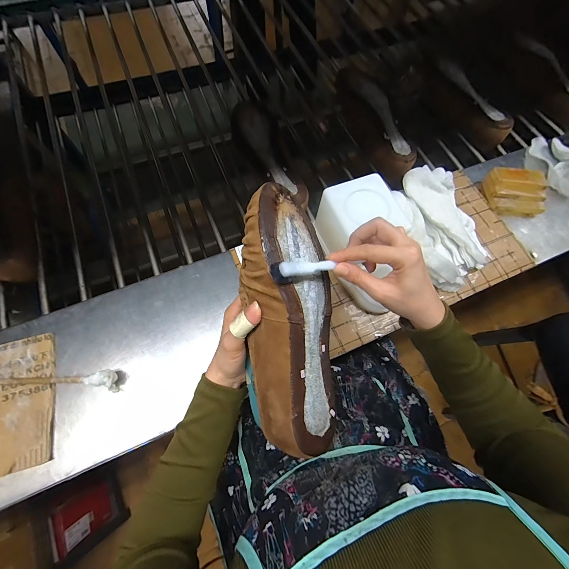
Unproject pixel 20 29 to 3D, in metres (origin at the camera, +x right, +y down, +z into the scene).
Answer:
(-0.762, -0.735, 0.784)

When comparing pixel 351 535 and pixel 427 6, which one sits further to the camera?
pixel 427 6

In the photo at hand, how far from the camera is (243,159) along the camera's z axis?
1.784ft

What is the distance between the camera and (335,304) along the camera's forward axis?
1.465ft

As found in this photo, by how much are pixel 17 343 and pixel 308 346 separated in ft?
1.436

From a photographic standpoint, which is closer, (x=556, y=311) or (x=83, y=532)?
(x=83, y=532)

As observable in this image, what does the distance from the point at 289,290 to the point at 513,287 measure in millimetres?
1434

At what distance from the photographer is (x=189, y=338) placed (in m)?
0.419

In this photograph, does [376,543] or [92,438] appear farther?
[92,438]

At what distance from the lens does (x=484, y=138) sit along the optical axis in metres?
0.630

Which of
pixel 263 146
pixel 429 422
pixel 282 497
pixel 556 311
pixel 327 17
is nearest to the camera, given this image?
pixel 282 497

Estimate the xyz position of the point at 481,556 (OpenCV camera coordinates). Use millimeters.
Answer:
(115, 159, 158)

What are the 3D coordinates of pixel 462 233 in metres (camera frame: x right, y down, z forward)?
(0.303, -0.086, 0.462)

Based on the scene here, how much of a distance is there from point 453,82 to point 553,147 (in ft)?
0.868

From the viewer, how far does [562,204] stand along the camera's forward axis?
1.809 feet

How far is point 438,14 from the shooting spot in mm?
922

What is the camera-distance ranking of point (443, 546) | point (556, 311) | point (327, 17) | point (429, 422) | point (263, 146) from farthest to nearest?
point (556, 311), point (327, 17), point (263, 146), point (429, 422), point (443, 546)

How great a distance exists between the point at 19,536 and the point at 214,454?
2.222ft

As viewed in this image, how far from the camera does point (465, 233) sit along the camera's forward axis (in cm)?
47.1

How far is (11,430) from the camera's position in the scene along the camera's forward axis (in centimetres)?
36.2

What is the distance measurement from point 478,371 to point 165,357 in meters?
0.408

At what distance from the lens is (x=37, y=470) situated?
353mm

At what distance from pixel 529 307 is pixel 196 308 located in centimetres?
156.7
